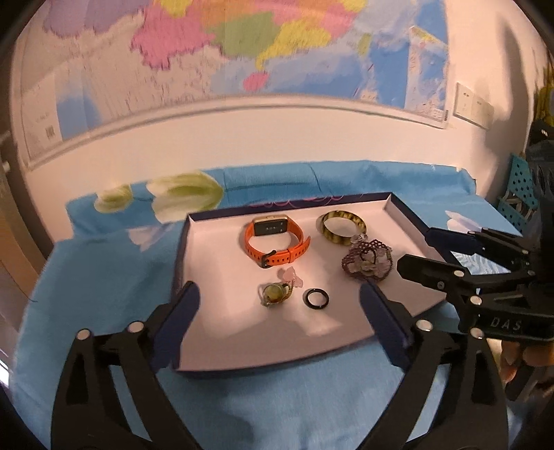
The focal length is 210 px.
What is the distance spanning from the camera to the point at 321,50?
233 mm

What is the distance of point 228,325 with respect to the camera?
6.50 inches

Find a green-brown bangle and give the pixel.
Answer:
(341, 227)

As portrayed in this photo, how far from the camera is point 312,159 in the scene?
0.341m

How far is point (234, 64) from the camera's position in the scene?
0.228 m

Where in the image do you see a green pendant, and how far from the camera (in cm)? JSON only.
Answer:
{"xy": [274, 293], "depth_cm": 18.4}

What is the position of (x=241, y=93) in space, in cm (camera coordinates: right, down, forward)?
(-5.2, -18.2, 25.8)

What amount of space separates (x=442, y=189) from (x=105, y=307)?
2.116 ft

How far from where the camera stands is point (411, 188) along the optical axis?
37.9 cm

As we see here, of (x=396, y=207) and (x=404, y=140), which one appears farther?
(x=404, y=140)

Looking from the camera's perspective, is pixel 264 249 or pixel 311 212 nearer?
pixel 264 249

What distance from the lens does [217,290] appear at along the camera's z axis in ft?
0.635

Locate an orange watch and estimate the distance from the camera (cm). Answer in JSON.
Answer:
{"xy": [274, 239], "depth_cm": 25.0}

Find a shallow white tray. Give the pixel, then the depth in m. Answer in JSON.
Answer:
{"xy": [222, 277], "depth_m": 0.207}

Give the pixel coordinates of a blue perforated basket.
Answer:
(519, 194)

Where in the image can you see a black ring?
(315, 298)

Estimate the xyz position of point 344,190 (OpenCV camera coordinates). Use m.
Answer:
(0.112, -0.056, 0.350)

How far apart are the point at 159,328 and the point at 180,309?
0.75 inches

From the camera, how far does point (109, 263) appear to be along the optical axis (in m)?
0.204

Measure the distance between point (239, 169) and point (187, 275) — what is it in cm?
18.4

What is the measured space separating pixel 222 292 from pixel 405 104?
1.408 feet

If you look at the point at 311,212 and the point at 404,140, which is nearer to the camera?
the point at 311,212

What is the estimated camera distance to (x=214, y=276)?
0.206m
